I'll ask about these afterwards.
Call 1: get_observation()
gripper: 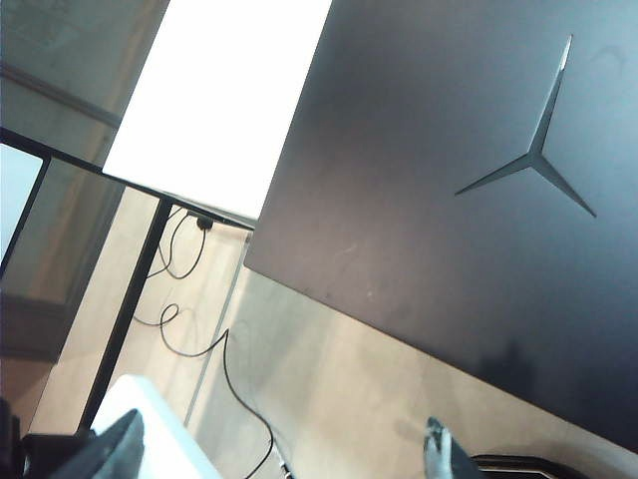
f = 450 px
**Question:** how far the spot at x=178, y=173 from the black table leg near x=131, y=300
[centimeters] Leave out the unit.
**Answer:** 105.0

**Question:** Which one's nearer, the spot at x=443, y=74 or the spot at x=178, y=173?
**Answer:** spot at x=443, y=74

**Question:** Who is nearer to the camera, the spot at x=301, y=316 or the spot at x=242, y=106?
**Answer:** spot at x=242, y=106

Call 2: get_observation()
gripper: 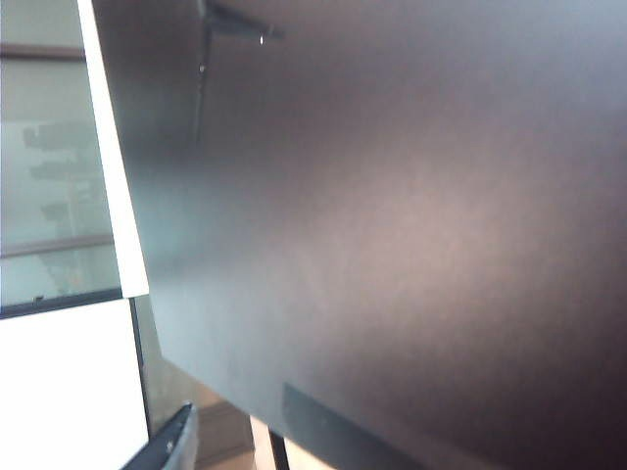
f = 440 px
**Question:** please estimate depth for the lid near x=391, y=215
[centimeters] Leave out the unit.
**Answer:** 5.8

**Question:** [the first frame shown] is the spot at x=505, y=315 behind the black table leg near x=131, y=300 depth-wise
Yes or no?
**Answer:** No

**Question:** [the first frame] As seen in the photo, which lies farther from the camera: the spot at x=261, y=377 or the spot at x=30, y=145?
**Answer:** spot at x=261, y=377

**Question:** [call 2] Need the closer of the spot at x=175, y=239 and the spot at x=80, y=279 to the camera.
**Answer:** spot at x=175, y=239

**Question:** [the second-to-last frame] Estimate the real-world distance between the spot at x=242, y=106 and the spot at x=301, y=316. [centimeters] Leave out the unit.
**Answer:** 95.7

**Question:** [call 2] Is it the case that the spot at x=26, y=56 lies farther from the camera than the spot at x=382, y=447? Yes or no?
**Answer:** Yes

